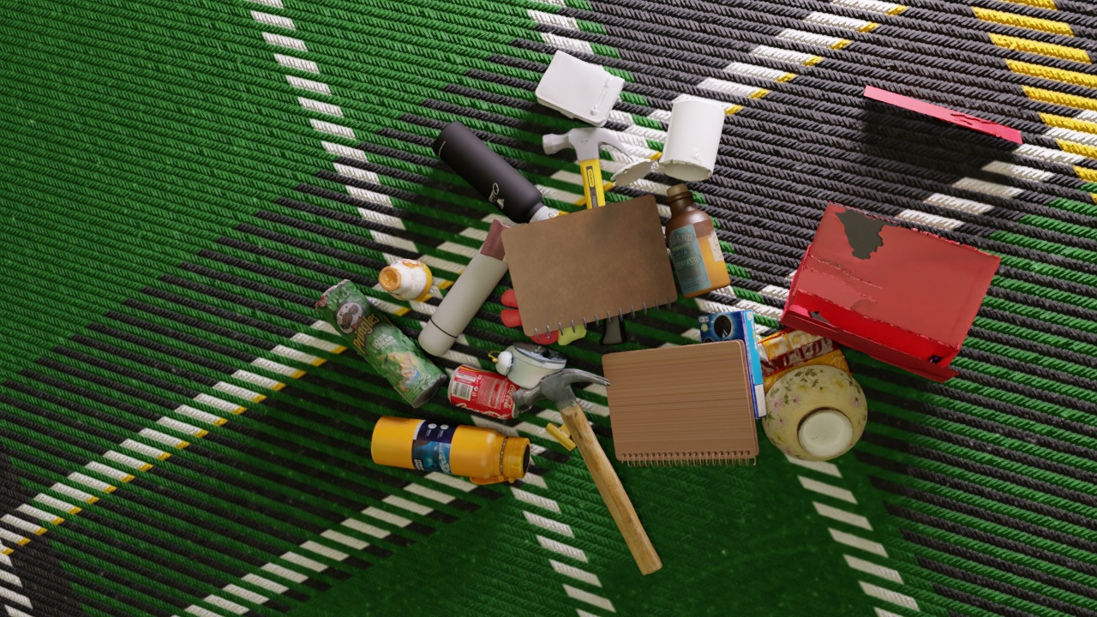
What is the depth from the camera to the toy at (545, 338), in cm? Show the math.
Edges: (501, 295), (585, 336)
Actual size across the view ~ 13.8 cm
Size in the image = sqrt((585 - 501)**2 + (336 - 295)**2) = 93 px
Focal length ~ 790 px
Depth = focal length * actual size / size in the image = 790 * 13.8 / 93 = 117.2 cm
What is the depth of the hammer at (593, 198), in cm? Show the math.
Edges: (584, 127), (602, 342)
Actual size across the view ~ 31.7 cm
Size in the image = sqrt((602 - 584)**2 + (342 - 127)**2) = 216 px
Depth = focal length * actual size / size in the image = 790 * 31.7 / 216 = 115.9 cm
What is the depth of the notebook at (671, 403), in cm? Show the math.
Edges: (607, 401), (752, 401)
Actual size across the view ~ 20.4 cm
Size in the image = 752 - 607 = 145 px
Depth = focal length * actual size / size in the image = 790 * 20.4 / 145 = 111.1 cm
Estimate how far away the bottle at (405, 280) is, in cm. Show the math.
Edges: (378, 280), (433, 280)
Actual size across the view ~ 8.3 cm
Size in the image = 433 - 378 = 55 px
Depth = focal length * actual size / size in the image = 790 * 8.3 / 55 = 119.2 cm
